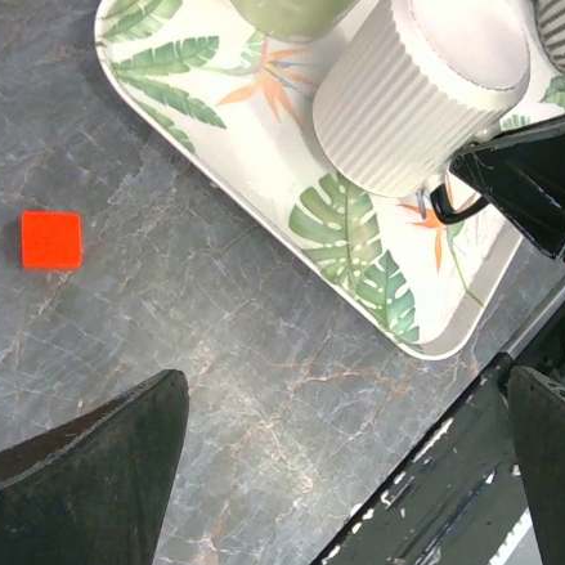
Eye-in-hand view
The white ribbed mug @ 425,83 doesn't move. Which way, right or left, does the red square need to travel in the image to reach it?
right
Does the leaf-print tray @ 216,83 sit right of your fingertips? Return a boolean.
false
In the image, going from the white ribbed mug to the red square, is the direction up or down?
down
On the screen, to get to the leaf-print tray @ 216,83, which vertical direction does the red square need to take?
up
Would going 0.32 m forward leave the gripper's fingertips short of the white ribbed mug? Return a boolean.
false
